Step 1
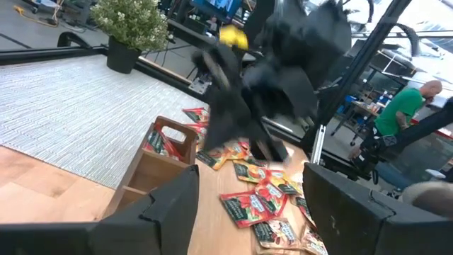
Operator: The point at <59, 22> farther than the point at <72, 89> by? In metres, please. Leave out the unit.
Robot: 3.11
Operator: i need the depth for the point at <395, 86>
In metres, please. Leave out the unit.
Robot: 4.17
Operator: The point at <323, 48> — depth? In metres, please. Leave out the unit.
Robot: 0.25
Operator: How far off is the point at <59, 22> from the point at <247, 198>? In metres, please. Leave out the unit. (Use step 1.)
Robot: 4.52
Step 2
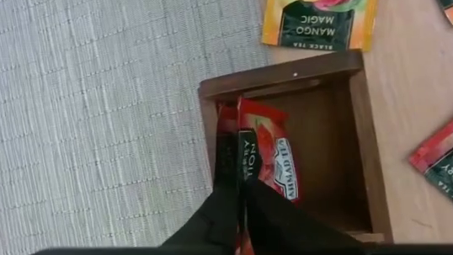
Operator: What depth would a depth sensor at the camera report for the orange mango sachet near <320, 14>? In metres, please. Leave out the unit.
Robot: 0.17
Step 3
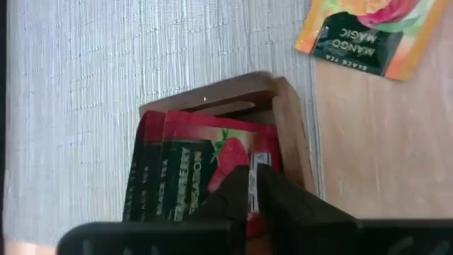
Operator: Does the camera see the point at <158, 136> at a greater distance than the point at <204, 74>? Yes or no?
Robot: no
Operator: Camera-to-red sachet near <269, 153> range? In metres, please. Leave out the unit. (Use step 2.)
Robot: 0.12
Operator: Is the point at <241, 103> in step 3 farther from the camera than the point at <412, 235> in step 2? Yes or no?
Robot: no
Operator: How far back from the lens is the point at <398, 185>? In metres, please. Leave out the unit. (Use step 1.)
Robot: 2.38
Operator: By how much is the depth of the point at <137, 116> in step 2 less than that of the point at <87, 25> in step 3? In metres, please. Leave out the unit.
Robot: 0.04
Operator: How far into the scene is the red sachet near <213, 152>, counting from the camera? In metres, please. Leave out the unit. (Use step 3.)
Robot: 0.11
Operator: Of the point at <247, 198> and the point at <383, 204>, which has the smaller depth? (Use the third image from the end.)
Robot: point at <383, 204>
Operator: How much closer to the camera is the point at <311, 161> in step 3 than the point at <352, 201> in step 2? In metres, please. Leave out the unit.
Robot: 0.03
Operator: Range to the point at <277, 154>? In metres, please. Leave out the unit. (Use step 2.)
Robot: 0.13
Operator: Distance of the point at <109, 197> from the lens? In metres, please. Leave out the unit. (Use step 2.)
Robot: 0.20
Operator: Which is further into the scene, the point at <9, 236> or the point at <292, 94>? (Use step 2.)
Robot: point at <9, 236>
